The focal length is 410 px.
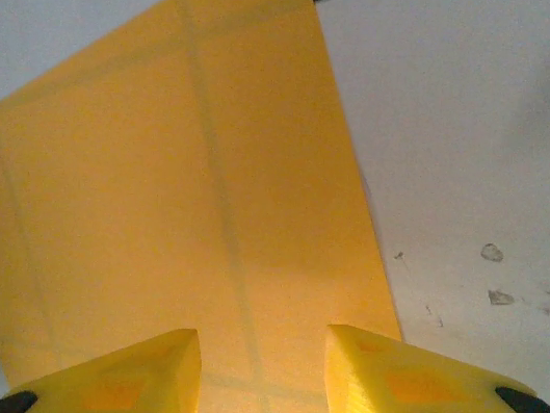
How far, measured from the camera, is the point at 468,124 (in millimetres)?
80

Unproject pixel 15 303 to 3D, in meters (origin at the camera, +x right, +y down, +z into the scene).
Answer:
(-0.114, 0.043, 0.174)

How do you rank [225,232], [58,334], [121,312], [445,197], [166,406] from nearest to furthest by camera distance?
[166,406] < [445,197] < [225,232] < [121,312] < [58,334]

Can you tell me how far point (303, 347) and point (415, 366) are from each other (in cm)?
4.3

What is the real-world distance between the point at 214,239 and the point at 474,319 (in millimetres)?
66

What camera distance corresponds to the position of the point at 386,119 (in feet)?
0.285

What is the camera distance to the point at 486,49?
7.6cm

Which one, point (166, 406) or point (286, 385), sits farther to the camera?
point (286, 385)

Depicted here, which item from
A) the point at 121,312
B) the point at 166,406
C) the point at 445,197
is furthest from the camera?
the point at 121,312

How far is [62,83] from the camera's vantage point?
0.417ft

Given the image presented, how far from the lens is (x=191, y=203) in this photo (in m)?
0.116

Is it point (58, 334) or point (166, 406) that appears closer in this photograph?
point (166, 406)

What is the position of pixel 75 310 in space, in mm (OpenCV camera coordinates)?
(-77, 40, 154)

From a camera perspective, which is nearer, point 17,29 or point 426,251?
point 426,251

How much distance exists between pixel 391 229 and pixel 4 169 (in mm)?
146

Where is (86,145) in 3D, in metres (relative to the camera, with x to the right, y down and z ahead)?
(-0.061, -0.020, 0.129)

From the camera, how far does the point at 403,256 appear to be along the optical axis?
0.304 ft

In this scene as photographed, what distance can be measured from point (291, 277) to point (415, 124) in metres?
0.048

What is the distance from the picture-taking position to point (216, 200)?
0.111m

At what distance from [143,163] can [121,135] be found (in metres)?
0.012

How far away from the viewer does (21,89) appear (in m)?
0.137

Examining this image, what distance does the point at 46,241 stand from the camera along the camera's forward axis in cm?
15.2

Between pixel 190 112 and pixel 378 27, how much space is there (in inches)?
2.03
